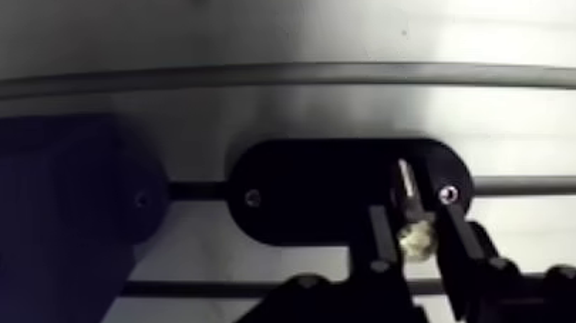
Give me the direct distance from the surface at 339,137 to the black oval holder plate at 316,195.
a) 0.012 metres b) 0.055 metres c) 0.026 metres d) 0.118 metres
c) 0.026 metres
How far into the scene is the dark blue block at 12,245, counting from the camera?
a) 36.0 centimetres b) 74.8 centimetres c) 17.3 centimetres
c) 17.3 centimetres
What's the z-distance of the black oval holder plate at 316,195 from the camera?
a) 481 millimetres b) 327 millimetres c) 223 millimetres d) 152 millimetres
c) 223 millimetres
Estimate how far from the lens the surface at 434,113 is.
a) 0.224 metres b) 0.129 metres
a) 0.224 metres
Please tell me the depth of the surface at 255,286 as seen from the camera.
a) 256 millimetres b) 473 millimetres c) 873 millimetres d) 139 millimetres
a) 256 millimetres
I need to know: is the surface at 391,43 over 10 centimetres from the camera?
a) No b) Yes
b) Yes
